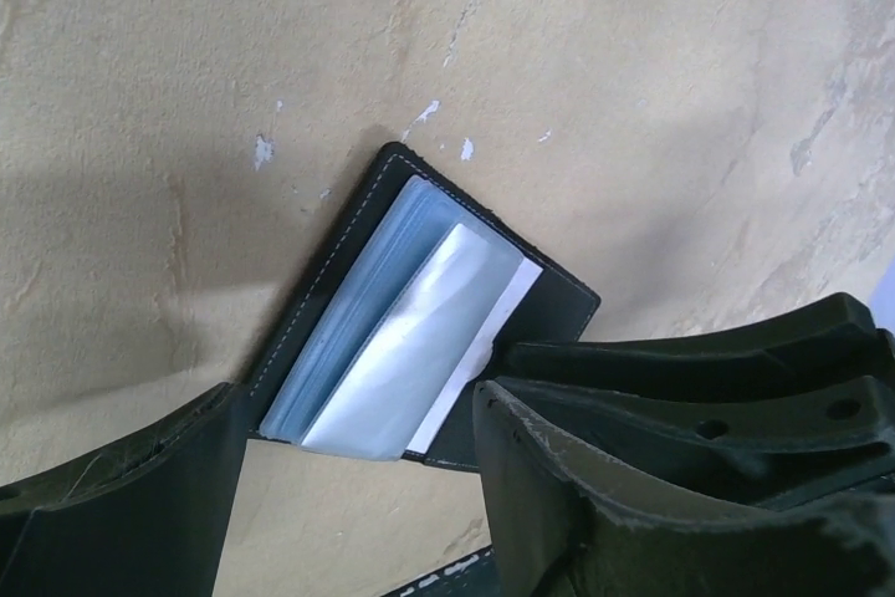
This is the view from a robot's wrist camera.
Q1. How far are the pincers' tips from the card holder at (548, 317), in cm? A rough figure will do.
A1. 12

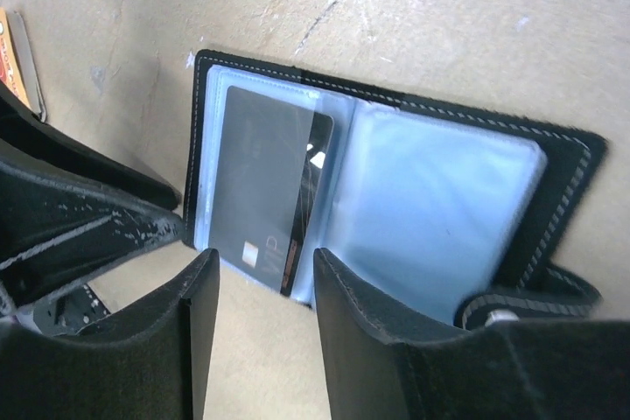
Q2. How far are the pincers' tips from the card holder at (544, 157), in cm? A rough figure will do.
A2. 10

